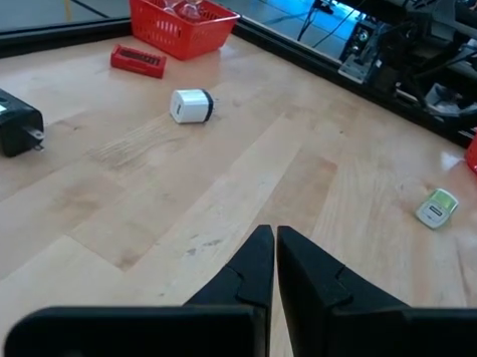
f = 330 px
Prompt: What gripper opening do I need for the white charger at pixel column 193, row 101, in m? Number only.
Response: 0.04

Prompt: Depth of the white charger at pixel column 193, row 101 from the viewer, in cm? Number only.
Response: 32

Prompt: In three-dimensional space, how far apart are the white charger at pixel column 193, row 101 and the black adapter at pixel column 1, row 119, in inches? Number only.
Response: 6

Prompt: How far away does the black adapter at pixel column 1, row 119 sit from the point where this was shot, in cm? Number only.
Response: 21

